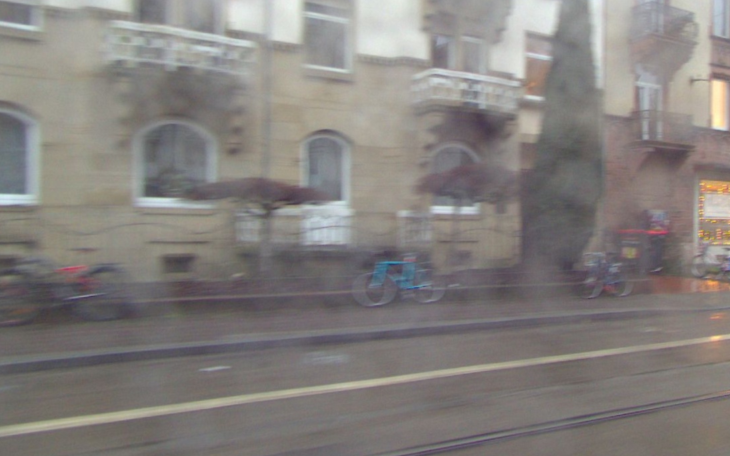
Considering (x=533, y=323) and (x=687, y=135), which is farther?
(x=687, y=135)

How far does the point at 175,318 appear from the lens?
9.74 meters

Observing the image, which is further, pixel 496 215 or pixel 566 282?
pixel 496 215

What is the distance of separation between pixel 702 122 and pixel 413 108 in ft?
42.8

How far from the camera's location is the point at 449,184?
13778 mm

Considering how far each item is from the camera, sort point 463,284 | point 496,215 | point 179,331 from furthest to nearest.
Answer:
1. point 496,215
2. point 463,284
3. point 179,331

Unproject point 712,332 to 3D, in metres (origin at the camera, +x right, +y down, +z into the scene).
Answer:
(5.07, 1.47, 9.15)

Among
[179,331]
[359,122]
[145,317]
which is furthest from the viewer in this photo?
[359,122]

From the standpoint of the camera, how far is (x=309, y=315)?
32.9 ft

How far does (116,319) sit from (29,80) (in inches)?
306

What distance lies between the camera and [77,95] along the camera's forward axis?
15.1 m

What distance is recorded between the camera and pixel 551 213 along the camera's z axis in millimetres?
14253

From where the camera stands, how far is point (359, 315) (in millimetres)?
9886

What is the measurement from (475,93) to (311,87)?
4.46 m

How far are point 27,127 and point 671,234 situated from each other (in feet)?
56.5

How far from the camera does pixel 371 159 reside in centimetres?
1832

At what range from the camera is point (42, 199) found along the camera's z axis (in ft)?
49.1

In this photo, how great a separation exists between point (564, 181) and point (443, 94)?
4914 millimetres

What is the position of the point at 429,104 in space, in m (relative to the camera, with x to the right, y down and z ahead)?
(1.77, -3.23, 17.67)

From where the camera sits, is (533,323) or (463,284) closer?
(533,323)

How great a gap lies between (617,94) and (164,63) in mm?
14985

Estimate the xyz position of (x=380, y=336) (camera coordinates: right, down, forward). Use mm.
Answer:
(224, 1426, 9049)

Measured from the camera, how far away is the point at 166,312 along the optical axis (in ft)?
33.0
